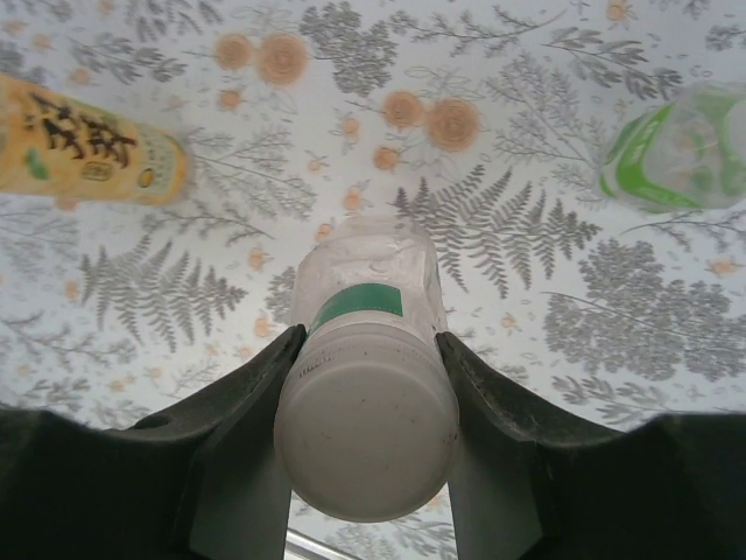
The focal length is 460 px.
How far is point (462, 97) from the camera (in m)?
0.351
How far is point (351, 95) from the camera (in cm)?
36.2
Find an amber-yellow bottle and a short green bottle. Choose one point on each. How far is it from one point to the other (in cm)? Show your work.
Amber-yellow bottle: pixel (86, 146), depth ≈ 26.6 cm
Short green bottle: pixel (683, 146), depth ≈ 22.7 cm
Gap across the image ≈ 32.3 cm
Depth gap = 26.6 - 22.7 = 3.9 cm
Total distance = √(gap across the image² + depth gap²) = √(32.3² + 3.9²) = 32.5 cm
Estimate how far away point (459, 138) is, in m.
0.354
